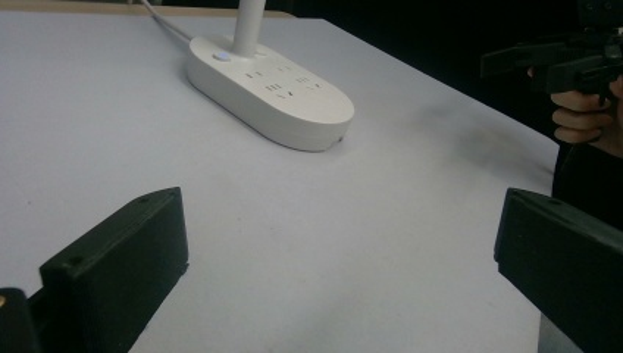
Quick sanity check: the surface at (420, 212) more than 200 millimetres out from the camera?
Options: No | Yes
Yes
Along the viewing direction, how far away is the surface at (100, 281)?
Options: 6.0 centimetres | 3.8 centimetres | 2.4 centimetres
6.0 centimetres
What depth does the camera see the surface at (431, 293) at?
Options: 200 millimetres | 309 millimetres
200 millimetres
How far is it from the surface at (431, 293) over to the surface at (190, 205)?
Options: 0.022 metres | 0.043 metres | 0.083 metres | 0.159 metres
0.159 metres
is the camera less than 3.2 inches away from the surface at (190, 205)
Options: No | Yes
No
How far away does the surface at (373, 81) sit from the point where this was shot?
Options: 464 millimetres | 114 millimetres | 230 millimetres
464 millimetres
